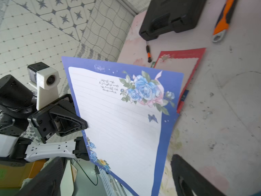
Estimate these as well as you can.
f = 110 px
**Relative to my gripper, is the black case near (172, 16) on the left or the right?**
It's right for the black case near (172, 16).

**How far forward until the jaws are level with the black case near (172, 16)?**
0.383 m forward.

